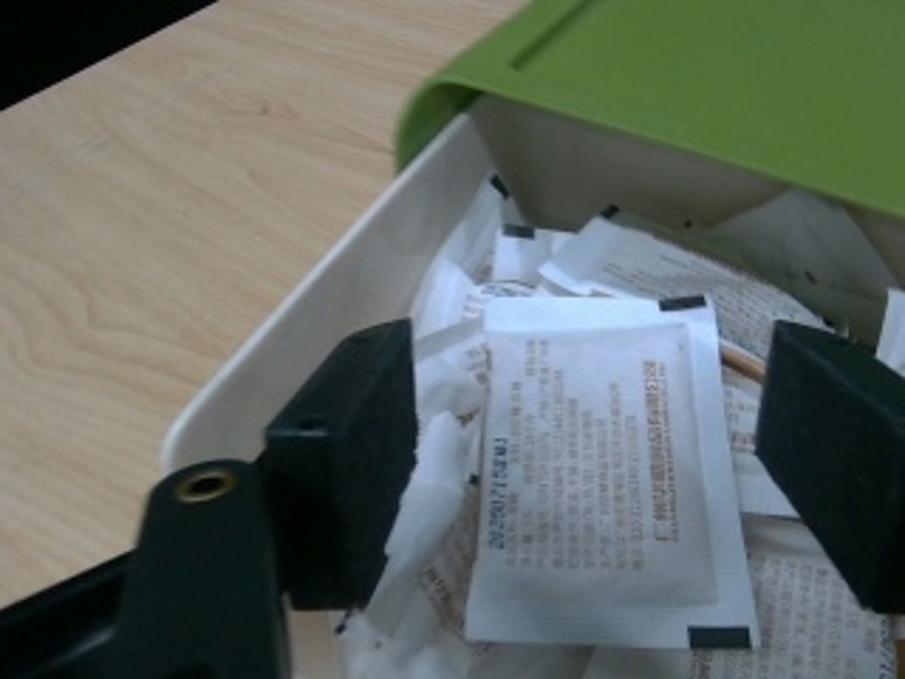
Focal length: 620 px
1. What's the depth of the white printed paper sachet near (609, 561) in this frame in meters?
0.112
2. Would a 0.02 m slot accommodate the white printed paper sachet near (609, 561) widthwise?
no
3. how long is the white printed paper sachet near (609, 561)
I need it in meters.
0.068
